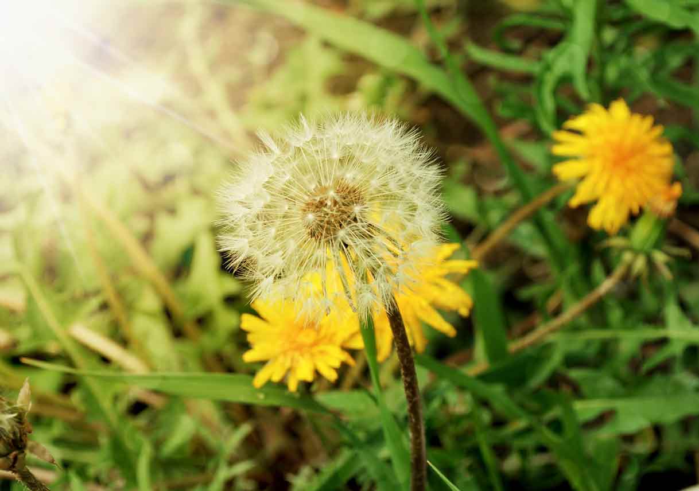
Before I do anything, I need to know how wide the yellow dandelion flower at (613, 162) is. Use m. 0.030m
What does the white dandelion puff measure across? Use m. 0.042m
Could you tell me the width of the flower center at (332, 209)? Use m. 0.012m
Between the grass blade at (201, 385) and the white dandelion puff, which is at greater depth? the grass blade
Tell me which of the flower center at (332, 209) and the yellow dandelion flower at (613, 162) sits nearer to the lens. the flower center
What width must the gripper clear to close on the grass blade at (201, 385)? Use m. 0.005m
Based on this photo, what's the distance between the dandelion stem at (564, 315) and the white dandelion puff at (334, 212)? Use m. 0.107m
